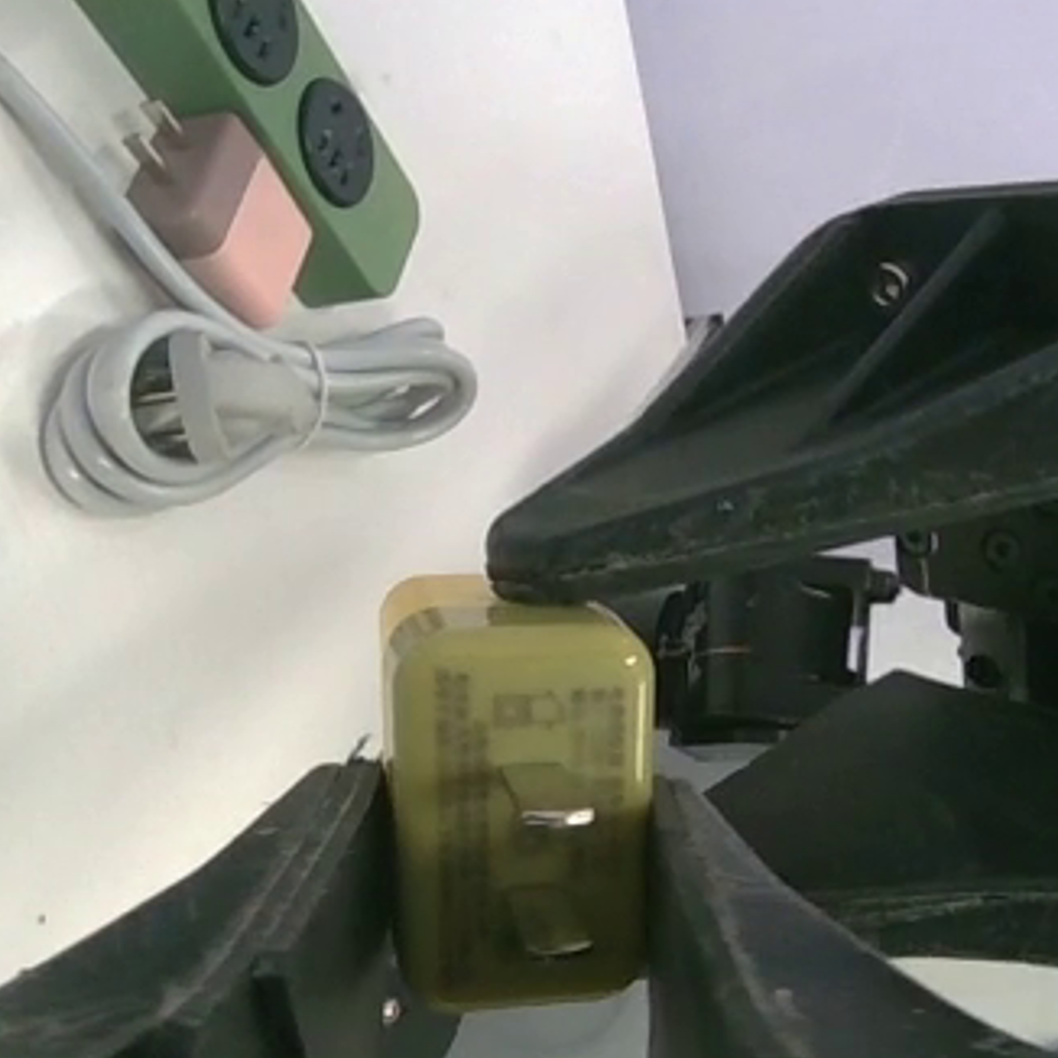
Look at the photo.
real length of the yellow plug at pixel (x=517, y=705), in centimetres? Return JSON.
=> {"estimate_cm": 4.2}
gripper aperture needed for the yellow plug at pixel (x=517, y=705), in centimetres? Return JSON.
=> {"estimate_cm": 2.6}
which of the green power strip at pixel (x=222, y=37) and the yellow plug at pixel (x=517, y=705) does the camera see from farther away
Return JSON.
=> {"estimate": "green power strip"}
